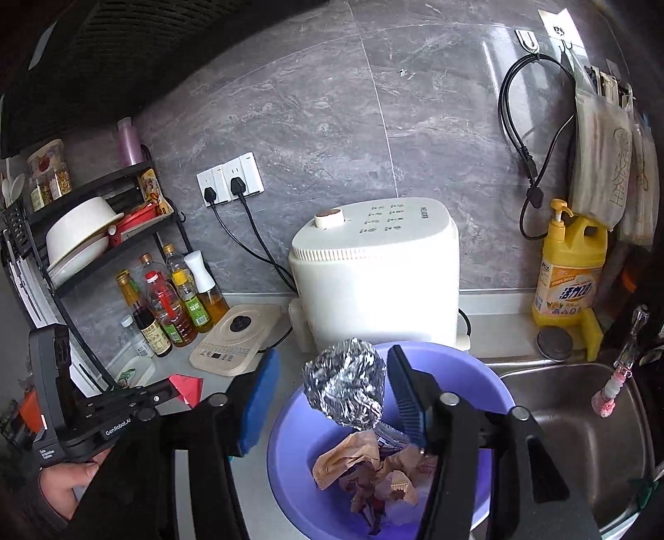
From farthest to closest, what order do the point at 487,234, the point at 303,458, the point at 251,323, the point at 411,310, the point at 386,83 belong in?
the point at 251,323
the point at 487,234
the point at 386,83
the point at 411,310
the point at 303,458

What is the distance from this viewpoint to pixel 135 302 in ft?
1.659

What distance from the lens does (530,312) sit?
0.407 metres

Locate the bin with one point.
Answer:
(286, 436)

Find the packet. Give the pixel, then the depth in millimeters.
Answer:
(187, 386), 192 millimeters

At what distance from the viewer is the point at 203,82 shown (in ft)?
1.219

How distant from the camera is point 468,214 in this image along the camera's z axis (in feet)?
1.261

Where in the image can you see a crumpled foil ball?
[345,384]

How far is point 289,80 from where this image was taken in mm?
343

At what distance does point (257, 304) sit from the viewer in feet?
2.112

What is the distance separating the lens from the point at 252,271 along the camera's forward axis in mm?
614

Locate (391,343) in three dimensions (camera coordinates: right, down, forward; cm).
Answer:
(5.8, 5.7, 24.0)

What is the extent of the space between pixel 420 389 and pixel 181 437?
86 mm

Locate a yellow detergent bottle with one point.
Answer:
(569, 274)

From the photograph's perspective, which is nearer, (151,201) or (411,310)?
(411,310)

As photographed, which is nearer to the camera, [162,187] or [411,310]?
[411,310]

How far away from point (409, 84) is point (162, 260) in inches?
31.71

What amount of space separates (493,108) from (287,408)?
0.493 metres

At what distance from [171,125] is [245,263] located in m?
0.422

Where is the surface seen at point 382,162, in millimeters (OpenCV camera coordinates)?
(84, -206, 389)

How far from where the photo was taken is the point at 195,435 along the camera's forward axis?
60mm

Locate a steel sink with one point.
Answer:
[581,436]
